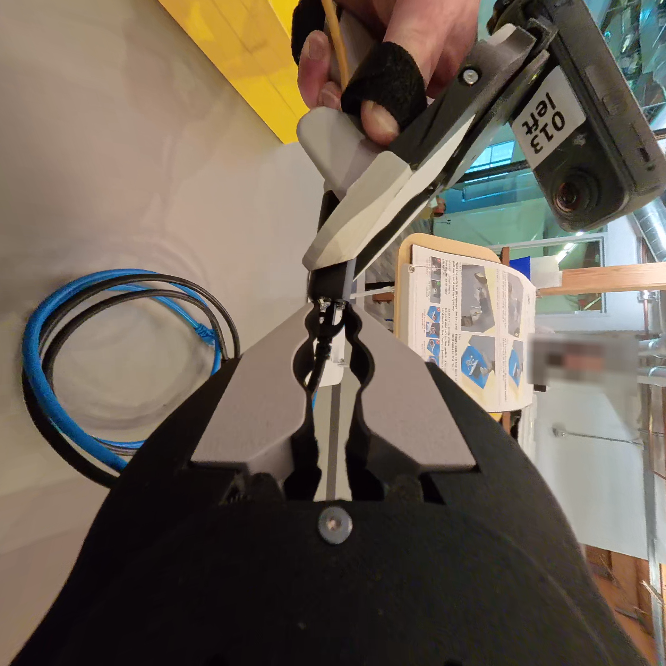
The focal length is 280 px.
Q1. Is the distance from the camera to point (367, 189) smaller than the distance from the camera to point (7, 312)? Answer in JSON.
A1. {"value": true}

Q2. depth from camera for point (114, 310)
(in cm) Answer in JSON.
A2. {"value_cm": 22.7}

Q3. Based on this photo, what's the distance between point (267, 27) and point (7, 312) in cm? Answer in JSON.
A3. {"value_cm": 32.7}

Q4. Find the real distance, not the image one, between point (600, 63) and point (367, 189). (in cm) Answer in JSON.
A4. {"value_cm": 12.7}

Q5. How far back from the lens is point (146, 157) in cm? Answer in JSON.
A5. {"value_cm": 25.0}

